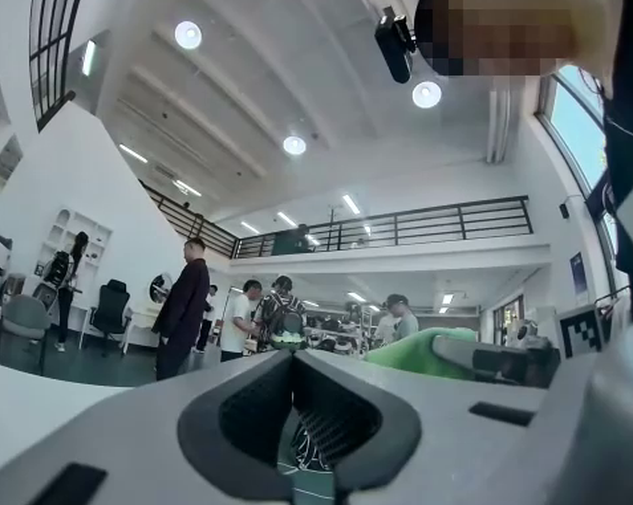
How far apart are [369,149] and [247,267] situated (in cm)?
431.4

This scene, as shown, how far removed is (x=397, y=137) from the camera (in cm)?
425.4

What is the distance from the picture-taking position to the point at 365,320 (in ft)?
11.702

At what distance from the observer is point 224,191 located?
5.822 metres

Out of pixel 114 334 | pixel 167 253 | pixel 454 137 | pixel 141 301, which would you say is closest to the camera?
pixel 114 334

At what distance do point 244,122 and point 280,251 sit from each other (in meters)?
3.330

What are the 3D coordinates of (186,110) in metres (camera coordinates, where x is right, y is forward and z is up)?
(-2.921, 3.467, 3.378)

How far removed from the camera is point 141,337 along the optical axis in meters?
2.342

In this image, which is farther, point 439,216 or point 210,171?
point 210,171

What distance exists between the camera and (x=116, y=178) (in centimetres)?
212.3

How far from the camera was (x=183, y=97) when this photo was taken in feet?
10.610

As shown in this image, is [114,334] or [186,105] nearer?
[114,334]

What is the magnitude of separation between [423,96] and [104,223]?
5.513 meters

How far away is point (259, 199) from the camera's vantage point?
5521 millimetres

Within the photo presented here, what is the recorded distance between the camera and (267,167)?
5.399 metres

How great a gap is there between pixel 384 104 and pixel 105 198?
5.452 meters

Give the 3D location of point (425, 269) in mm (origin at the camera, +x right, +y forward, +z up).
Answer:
(1808, 3176, -282)

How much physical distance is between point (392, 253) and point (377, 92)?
326.8 centimetres

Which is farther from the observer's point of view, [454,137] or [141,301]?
[454,137]

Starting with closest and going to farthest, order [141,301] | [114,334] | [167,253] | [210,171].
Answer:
[114,334] → [141,301] → [167,253] → [210,171]

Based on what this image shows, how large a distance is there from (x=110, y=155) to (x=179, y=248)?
6.785 ft

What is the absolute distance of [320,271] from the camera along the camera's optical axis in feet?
13.471

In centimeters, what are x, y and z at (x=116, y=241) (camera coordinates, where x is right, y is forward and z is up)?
(-305.0, 216.9, 16.9)
